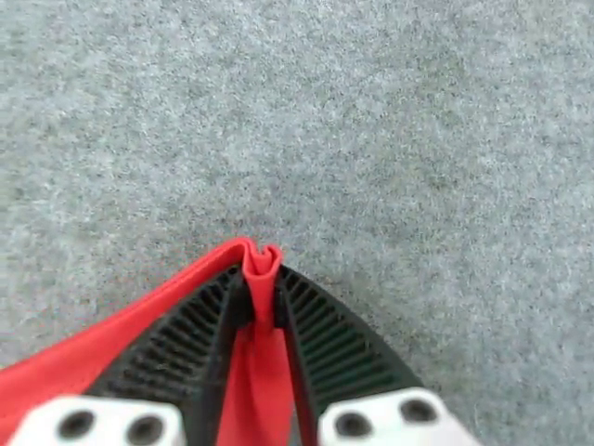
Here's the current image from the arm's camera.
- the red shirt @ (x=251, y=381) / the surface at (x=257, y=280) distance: 1.6 inches
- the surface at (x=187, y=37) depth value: 6.9 inches
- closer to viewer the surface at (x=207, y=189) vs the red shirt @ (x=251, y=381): the red shirt @ (x=251, y=381)
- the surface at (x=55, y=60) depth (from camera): 6.5 inches
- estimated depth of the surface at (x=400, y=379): 3.4 inches
